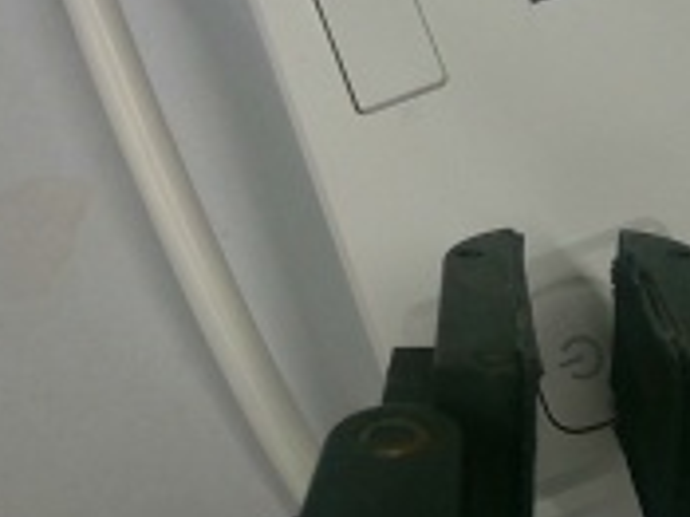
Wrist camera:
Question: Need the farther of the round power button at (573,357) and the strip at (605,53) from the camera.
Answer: the strip

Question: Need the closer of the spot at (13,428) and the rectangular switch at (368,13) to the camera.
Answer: the rectangular switch at (368,13)

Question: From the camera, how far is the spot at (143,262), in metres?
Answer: 0.152 metres

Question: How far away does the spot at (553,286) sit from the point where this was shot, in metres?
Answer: 0.096 metres

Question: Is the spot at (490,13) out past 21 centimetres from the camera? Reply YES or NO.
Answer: NO

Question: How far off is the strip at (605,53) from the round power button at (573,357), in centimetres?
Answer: 5.0 centimetres

